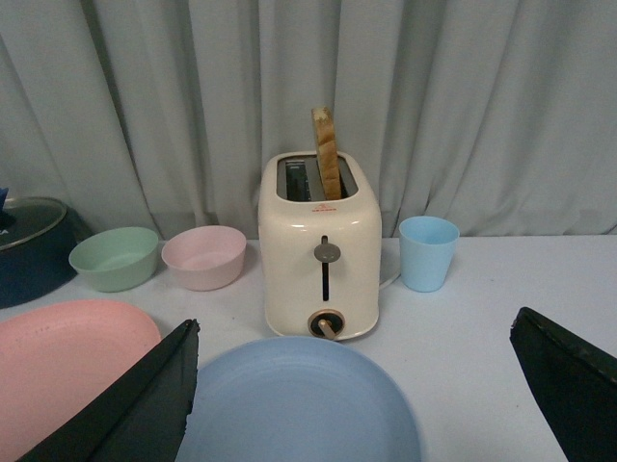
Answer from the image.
Nearest to the fingers out of the blue plate at (281, 398) and the blue cup at (418, 264)?
(1) the blue cup (2) the blue plate
=> 2
Along the approach axis only, how far from the fingertips to the toaster?
(1) 70.9 centimeters (2) 125.2 centimeters (3) 40.1 centimeters (4) 22.7 centimeters
=> 4
How far from the camera would you say the bread slice is?
(1) 25.3 centimeters (2) 40.6 centimeters (3) 104.7 centimeters (4) 65.2 centimeters
=> 2
Sighting down the gripper, is the toaster within 5 centimeters of that line?
(1) No (2) Yes
=> 1
Tell me if the tool tip is pointed at the bread slice with no more than 4 centimeters of miss.
(1) No (2) Yes
=> 2
